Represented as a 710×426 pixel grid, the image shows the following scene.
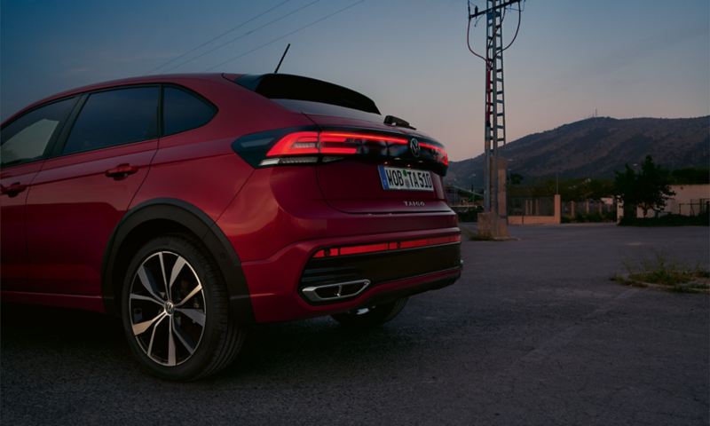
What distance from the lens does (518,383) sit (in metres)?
3.13

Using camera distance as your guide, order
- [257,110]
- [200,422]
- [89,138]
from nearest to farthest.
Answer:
[200,422] < [257,110] < [89,138]

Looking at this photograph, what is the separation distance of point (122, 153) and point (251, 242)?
4.03 ft

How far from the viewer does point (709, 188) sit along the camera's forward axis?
185ft

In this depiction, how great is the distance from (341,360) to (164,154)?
1.67 m

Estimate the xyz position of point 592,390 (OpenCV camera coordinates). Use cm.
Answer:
(126, 94, 302)

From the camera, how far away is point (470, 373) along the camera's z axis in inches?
131

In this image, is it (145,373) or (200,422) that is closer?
(200,422)

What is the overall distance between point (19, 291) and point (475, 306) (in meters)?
3.92

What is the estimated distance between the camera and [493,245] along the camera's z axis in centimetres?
1677

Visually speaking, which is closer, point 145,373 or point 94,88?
point 145,373

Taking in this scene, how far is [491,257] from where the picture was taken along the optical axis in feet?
38.8

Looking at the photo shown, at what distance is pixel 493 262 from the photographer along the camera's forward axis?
1069 centimetres

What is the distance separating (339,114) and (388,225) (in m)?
0.72

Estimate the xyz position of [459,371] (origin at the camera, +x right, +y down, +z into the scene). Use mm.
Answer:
(616, 936, 3367)

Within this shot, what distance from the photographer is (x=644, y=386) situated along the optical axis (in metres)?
3.08

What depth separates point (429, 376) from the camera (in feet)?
10.8

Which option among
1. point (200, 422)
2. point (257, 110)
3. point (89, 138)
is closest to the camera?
point (200, 422)

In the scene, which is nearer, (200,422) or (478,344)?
(200,422)

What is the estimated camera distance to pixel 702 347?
12.9 feet

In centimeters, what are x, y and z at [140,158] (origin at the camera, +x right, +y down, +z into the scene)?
(-127, -32, 339)

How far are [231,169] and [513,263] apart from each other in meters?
8.28

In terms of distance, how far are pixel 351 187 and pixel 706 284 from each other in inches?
208
